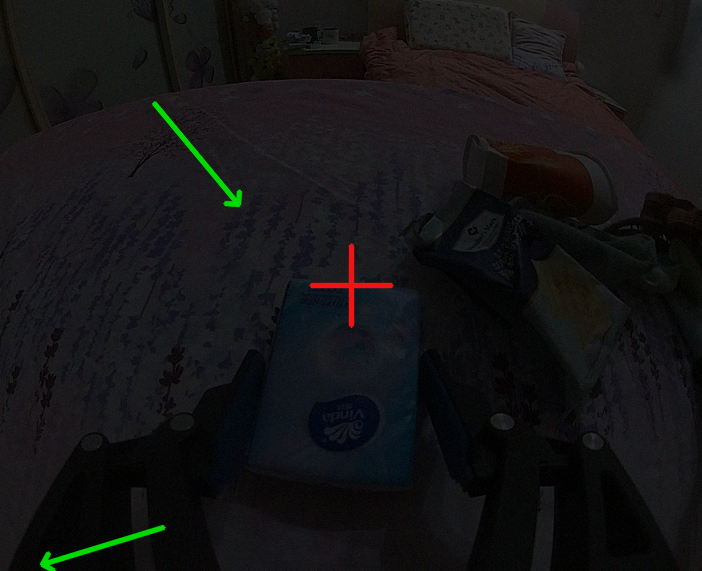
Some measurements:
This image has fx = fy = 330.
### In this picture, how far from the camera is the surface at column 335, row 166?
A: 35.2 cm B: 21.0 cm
B

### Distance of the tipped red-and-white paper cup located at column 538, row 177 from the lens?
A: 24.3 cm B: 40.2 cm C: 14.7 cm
C

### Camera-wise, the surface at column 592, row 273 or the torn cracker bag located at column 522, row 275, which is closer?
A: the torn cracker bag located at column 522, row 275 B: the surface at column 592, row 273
A

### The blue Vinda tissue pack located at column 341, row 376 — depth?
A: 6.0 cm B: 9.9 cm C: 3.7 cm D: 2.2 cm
B

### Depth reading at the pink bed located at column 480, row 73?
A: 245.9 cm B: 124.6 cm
B

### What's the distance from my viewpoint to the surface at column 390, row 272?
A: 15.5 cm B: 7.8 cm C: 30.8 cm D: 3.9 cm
A

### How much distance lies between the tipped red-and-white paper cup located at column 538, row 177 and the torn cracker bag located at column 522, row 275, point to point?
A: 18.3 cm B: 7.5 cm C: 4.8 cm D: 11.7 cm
B

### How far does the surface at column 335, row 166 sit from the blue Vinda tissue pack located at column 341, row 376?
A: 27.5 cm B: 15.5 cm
B

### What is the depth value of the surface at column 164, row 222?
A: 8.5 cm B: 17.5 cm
B

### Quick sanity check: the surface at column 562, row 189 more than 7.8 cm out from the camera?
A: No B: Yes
B

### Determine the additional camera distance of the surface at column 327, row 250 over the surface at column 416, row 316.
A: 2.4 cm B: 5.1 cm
B

